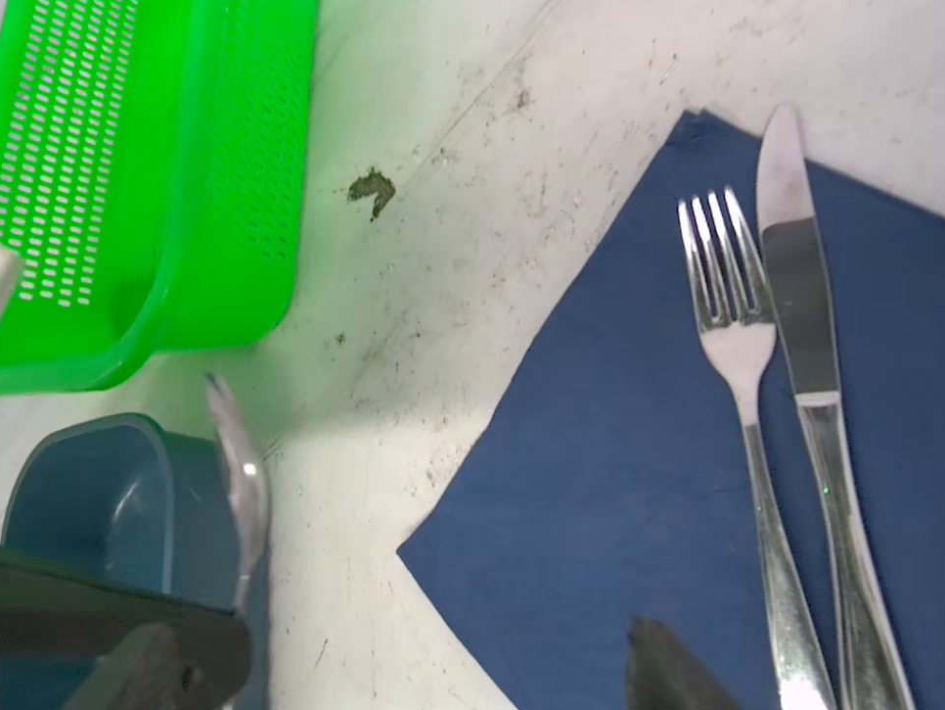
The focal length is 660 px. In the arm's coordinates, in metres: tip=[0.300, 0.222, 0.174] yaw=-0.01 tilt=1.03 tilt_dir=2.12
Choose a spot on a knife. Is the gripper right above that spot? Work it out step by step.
Knife: pixel (874, 686)
Where the gripper would land: (708, 589)
Gap right in the picture ~ 0.038 m
Gap up in the picture ~ -0.021 m
Picture right, in the arm's axes = (cos(yaw), sin(yaw)) = (cos(-0.01), sin(-0.01)) = (1.000, -0.010)
Picture up, in the arm's axes = (-sin(yaw), cos(yaw)) = (0.010, 1.000)
Move = gap right * picture right + gap up * picture up = 0.038 * (1.000, -0.010) + (-0.021) * (0.010, 1.000) = (0.038, -0.021) m
New position = tip + move = (0.300, 0.222) + (0.038, -0.021) = (0.338, 0.201) m
Length of the move = sqrt(0.038**2 + (-0.021)**2) = 0.043 m
Lined up (within 0.02 m)? 0.043 >= 0.02, so no
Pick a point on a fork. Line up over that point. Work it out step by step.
Fork: pixel (724, 283)
Where the gripper would land: (708, 589)
Gap right in the picture ~ 0.019 m
Gap up in the picture ~ 0.089 m
Picture right, in the arm's axes = (cos(yaw), sin(yaw)) = (cos(-0.01), sin(-0.01)) = (1.000, -0.010)
Picture up, in the arm's axes = (-sin(yaw), cos(yaw)) = (0.010, 1.000)
Move = gap right * picture right + gap up * picture up = 0.019 * (1.000, -0.010) + 0.089 * (0.010, 1.000) = (0.020, 0.089) m
New position = tip + move = (0.300, 0.222) + (0.020, 0.089) = (0.320, 0.311) m
Length of the move = sqrt(0.020**2 + 0.089**2) = 0.091 m
Lined up before moving (within 0.02 m)? 0.091 >= 0.02, so no
